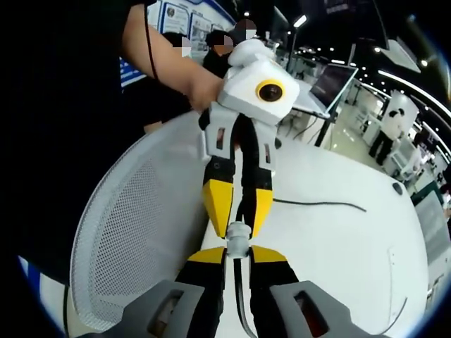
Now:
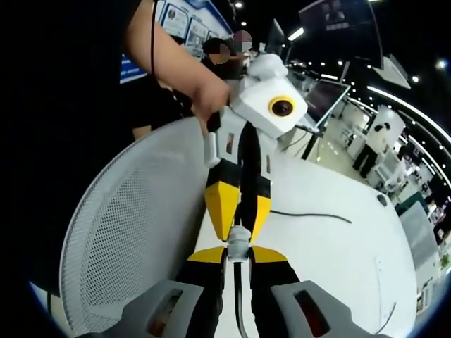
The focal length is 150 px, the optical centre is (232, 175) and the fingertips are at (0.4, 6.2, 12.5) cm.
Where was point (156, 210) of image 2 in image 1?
[164, 203]
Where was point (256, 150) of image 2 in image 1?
[253, 140]
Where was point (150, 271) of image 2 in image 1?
[159, 263]
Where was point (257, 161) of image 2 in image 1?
[254, 152]
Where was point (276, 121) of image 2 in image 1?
[267, 107]
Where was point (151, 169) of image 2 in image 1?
[159, 163]
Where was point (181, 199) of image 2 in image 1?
[190, 191]
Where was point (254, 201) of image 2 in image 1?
[253, 194]
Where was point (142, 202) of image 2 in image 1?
[151, 196]
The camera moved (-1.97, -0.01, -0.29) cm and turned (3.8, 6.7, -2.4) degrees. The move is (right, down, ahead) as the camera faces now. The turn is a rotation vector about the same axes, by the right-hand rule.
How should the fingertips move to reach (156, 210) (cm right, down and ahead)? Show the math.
Match in image 1: (164, 203)
Lens distortion: too large to triangulate
Depth ≈ 23.0 cm
Right of the camera ≈ -13.2 cm
Down from the camera ≈ 6.0 cm
Offset = (right, down, depth) − fingertips = (-13.2, 6.0, 23.0) − (0.4, 6.2, 12.5) = (-13.6, -0.2, 10.5) cm
Would the fingertips close on that exact spot? no
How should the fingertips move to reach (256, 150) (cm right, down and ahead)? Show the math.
Match in image 1: (253, 140)
Lens distortion: small
Corrected for the turn = (253, 140) rotated by (-3.8, -6.7, 2.4) degrees = (236, 151)
Parallax in x = 236 − 256 = -20 px
Pixels from centre = 236 − 232 = 4 px
Depth = (focal length × move right − pixels from centre × move ahead) ÷ parallax = (150 × (-1.97) − 4 × (-0.29)) ÷ (-20) = (-295.5 − (-1.16)) ÷ (-20) = -294.34 ÷ (-20) = 14.7 cm
Right of the camera = (x − centre x) × depth ÷ focal length = (256 − 232) × 14.7 ÷ 150 = 2.4 cm
Down from the camera = (y − centre y) × depth ÷ focal length = (150 − 175) × 14.7 ÷ 150 = -2.5 cm
Offset = (right, down, depth) − fingertips = (2.4, -2.5, 14.7) − (0.4, 6.2, 12.5) = (2.0, -8.7, 2.2) cm
Would the fingertips close on that exact spot? no
